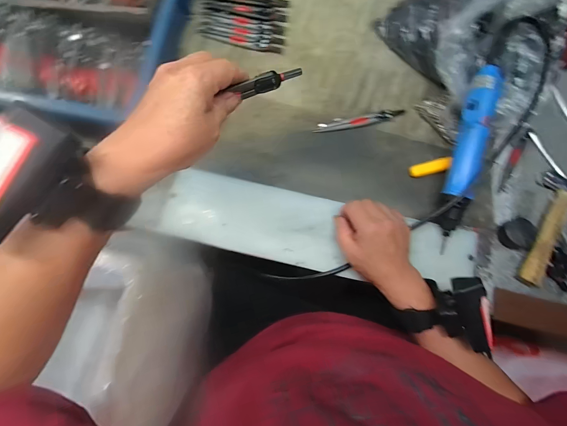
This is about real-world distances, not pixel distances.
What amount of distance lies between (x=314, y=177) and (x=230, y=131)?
140 mm

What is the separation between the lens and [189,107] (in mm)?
211

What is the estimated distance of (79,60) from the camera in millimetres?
409

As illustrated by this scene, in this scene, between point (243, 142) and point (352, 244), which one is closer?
point (352, 244)

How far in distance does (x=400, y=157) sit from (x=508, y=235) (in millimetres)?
168

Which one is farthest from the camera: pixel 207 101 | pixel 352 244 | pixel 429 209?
pixel 429 209

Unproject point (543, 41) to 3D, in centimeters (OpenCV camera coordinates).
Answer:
(31.8, -20.9, 36.0)

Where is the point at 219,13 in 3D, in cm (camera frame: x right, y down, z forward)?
(-9.8, -30.6, 46.9)

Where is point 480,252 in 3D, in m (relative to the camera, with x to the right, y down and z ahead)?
(0.257, 0.052, 0.390)

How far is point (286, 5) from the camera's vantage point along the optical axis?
1.567 ft

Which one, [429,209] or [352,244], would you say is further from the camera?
[429,209]

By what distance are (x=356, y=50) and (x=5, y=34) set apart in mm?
466

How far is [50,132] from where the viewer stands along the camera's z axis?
0.160 metres

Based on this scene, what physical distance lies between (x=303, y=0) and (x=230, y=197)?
34.0cm

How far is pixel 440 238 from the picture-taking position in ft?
1.270

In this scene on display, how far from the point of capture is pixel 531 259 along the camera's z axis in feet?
1.242

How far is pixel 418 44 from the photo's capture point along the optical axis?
1.397 ft

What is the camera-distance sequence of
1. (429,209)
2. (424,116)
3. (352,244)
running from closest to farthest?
(352,244) → (429,209) → (424,116)

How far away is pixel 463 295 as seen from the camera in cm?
29.6

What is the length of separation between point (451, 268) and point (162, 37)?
46.8 cm

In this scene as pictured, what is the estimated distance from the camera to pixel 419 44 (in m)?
0.425

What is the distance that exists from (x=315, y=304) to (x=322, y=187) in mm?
420

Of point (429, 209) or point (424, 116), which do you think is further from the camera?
point (424, 116)
